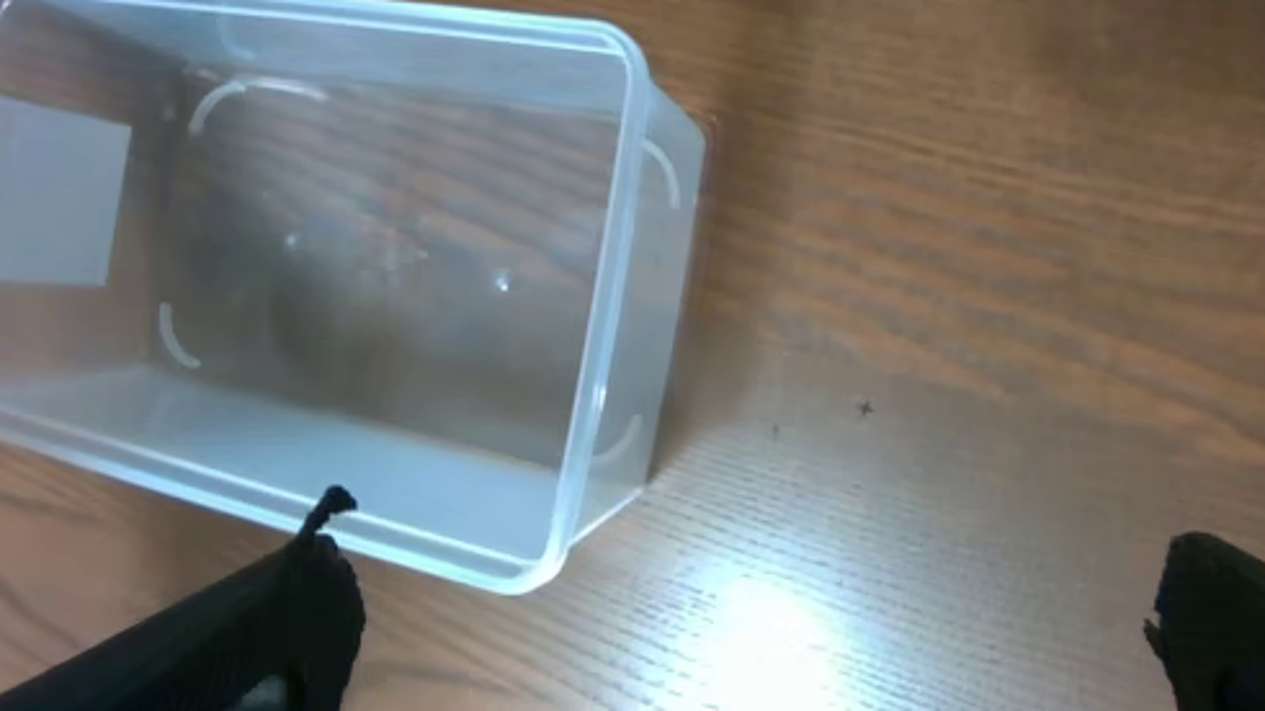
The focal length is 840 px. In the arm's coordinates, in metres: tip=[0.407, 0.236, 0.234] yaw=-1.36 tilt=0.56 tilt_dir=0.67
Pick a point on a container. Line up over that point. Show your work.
Container: pixel (313, 209)
Where the gripper would land: (918, 427)
Error right in the image ≈ -0.291 m
Error up in the image ≈ 0.097 m
Image right, in the arm's axes = (cos(yaw), sin(yaw)) = (cos(-1.36), sin(-1.36)) = (0.209, -0.978)
Image up, in the arm's axes = (-sin(yaw), cos(yaw)) = (0.978, 0.209)
Move = error right * image right + error up * image up = -0.291 * (0.209, -0.978) + 0.097 * (0.978, 0.209) = (0.034, 0.305) m
Goal = tip + move = (0.407, 0.236) + (0.034, 0.305) = (0.441, 0.541) m
Distance to move = sqrt(0.034^2 + 0.305^2) = 0.307 m
Lined up to begin with (within 0.02 m)? 0.307 >= 0.02, so no
